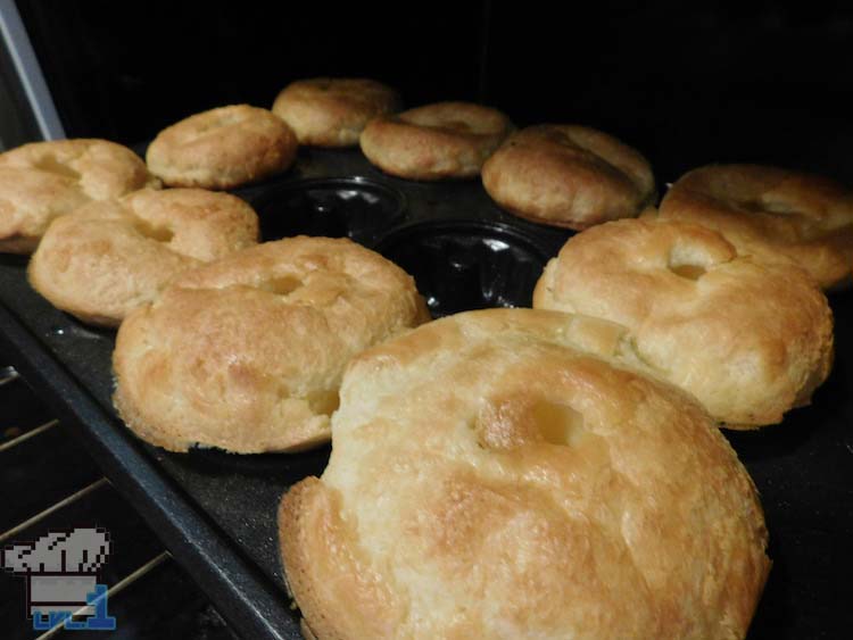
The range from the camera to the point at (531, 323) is 22 centimeters.
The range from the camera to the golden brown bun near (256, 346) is 22 centimeters.
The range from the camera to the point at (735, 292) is 23 centimeters.
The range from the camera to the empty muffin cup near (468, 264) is 33 centimeters.
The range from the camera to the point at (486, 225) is 32 centimeters.
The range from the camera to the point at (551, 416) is 19 centimeters.
